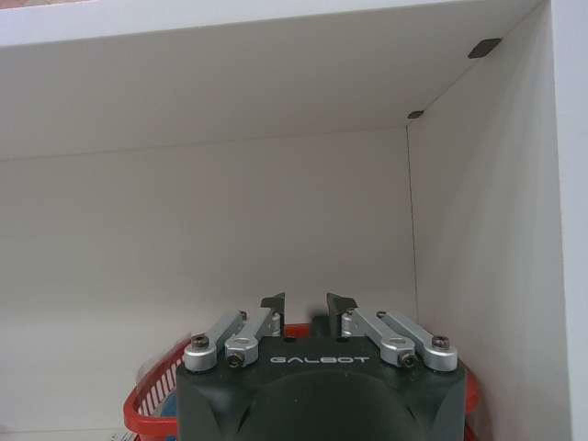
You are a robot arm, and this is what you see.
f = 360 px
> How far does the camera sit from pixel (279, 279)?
39.2 cm.
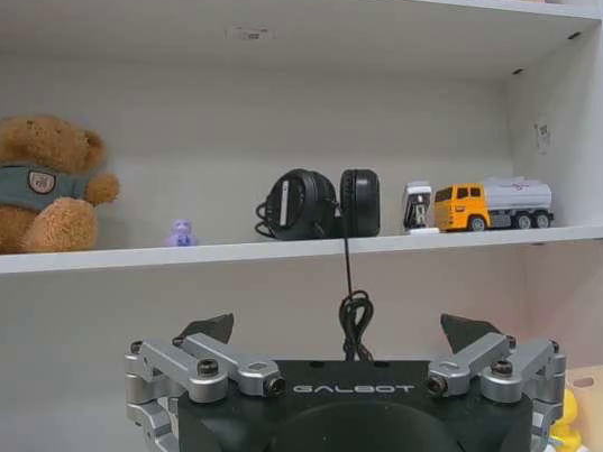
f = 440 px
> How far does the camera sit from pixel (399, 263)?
80.4 cm.
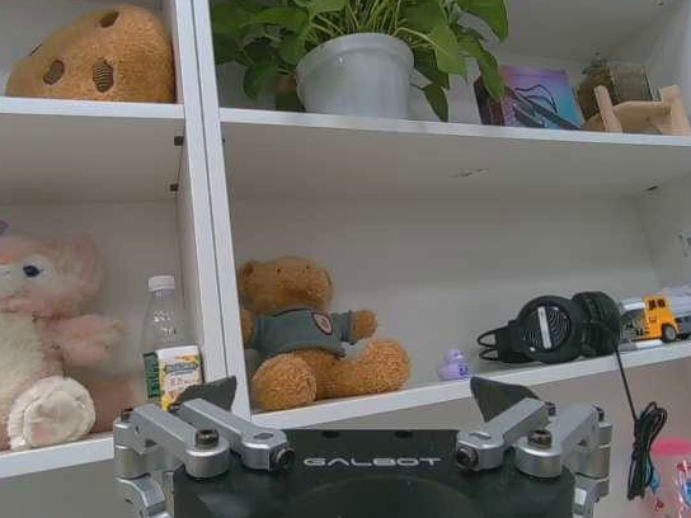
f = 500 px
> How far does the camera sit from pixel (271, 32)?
72.2 cm.
